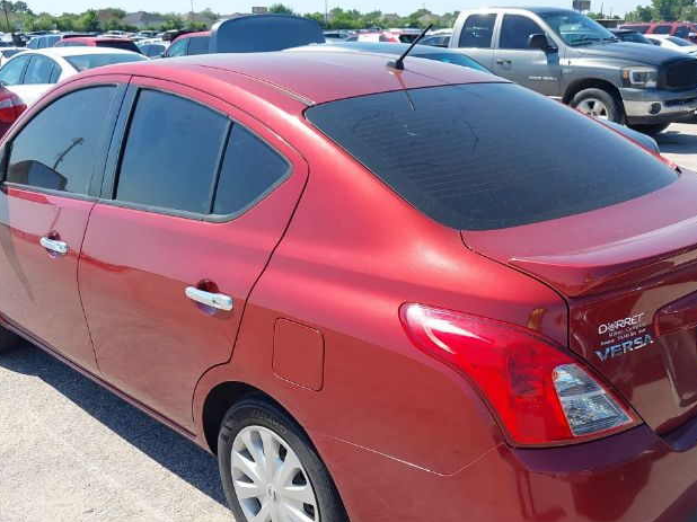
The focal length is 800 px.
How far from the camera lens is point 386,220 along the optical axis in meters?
2.29

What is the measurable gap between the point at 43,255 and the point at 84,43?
13.9m

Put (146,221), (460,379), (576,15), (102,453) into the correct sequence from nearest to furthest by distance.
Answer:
(460,379)
(146,221)
(102,453)
(576,15)

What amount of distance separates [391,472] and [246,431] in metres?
0.72

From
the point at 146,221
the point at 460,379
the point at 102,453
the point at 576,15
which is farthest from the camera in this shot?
the point at 576,15

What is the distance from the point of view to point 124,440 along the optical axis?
383 cm

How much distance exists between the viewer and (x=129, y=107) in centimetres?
332

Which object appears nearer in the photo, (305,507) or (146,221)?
(305,507)

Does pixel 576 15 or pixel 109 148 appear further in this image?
pixel 576 15

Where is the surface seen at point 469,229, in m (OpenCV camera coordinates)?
(0.34, -0.09, 2.24)

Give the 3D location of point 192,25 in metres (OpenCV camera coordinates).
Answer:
(-12.41, -18.79, 65.57)

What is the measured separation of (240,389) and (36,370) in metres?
2.42

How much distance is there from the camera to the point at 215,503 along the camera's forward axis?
10.7 ft

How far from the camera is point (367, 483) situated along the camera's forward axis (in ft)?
7.38

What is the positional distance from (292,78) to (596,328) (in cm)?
153

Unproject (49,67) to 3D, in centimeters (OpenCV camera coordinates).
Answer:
(-386, -250, 1072)

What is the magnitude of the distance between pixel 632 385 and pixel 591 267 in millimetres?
333

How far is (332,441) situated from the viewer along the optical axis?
2310 millimetres

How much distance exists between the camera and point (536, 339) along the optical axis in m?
1.92

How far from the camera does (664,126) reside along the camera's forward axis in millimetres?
11843

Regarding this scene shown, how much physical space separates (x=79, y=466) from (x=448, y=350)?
2283mm

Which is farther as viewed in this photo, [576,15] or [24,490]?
[576,15]

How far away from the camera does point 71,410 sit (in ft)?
13.6
